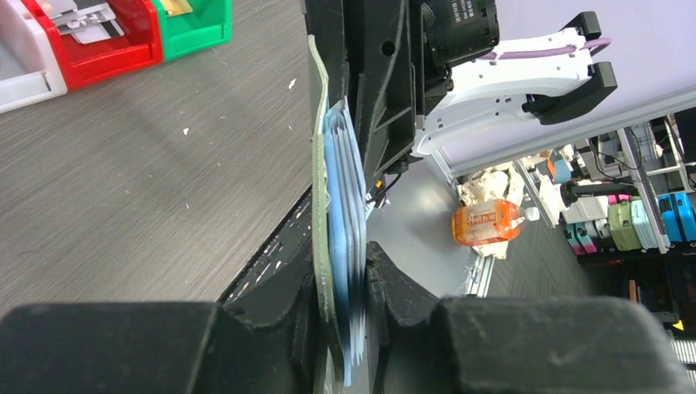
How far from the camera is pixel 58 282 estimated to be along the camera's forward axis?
36.0 centimetres

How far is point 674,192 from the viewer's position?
4219 millimetres

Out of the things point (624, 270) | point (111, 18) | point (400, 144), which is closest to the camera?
point (400, 144)

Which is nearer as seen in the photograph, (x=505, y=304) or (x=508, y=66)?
(x=505, y=304)

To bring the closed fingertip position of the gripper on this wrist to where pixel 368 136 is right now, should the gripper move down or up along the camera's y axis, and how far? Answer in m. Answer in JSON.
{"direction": "up", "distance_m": 0.049}

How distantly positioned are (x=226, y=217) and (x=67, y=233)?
18.1cm

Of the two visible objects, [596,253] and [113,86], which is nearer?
[113,86]

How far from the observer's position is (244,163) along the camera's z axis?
545 millimetres

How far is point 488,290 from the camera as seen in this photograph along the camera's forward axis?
101.0cm

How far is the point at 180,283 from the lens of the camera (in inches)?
17.40

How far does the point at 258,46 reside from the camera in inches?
24.25

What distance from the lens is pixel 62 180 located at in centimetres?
38.2

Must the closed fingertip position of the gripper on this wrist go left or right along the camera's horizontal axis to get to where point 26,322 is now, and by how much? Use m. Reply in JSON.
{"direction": "left", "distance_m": 0.027}

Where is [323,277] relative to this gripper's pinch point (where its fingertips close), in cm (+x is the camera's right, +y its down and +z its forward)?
(-0.5, 0.5, -4.5)

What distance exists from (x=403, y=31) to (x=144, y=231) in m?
0.385

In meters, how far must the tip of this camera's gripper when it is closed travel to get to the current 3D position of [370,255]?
0.034

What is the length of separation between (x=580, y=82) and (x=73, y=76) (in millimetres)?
555

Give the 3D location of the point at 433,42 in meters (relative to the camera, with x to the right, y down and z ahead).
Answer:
(0.067, -0.121, 0.273)

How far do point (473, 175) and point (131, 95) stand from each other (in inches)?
33.07

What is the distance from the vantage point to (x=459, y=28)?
263mm

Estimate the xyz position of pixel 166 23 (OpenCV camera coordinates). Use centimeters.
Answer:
(-22.5, -21.8, 43.5)

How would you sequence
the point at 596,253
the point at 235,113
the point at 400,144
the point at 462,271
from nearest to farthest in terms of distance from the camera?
1. the point at 400,144
2. the point at 235,113
3. the point at 462,271
4. the point at 596,253

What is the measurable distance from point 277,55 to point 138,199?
0.362 m

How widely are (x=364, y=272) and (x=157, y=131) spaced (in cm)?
45.1

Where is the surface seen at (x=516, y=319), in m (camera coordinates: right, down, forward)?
(0.016, 0.011, 0.033)

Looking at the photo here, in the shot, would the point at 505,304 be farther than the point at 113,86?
No

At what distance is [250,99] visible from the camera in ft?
1.900
